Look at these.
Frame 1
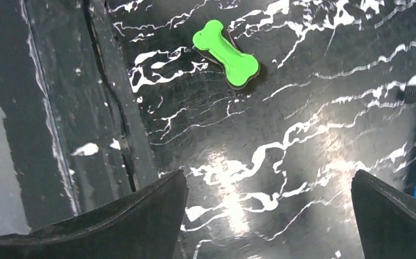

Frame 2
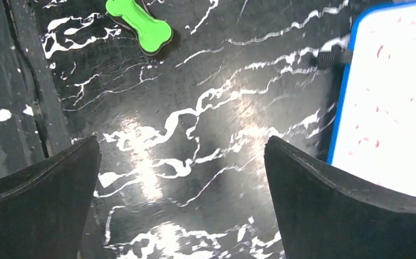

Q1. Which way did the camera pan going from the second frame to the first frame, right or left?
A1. left

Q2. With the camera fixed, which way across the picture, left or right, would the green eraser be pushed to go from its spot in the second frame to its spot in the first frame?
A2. right

